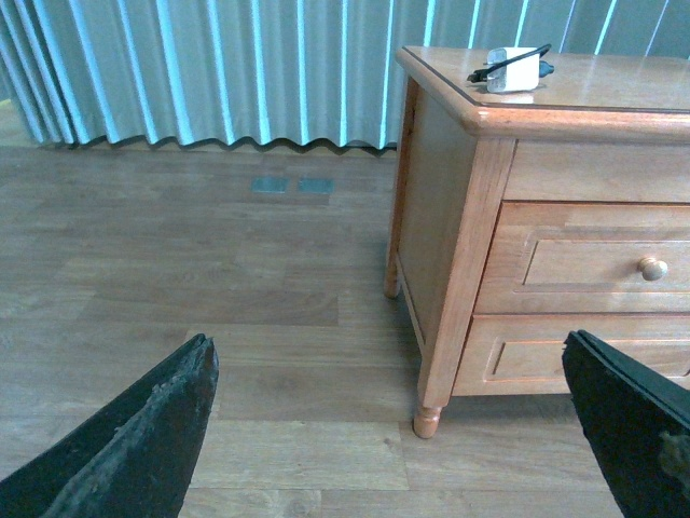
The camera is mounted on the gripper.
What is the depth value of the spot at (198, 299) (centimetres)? 95.9 cm.
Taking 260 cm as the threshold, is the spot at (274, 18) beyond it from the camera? No.
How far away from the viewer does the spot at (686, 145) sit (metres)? 0.407 m.
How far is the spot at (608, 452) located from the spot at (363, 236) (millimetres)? 1137 mm.
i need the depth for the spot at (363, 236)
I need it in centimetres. 121.6 cm.
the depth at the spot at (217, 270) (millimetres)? 1058 mm.
